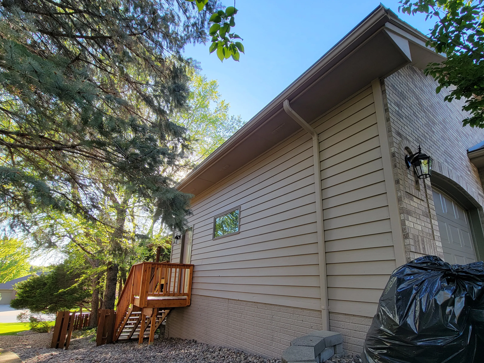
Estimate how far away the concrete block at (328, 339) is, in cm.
282.8
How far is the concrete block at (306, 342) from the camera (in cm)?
256.1
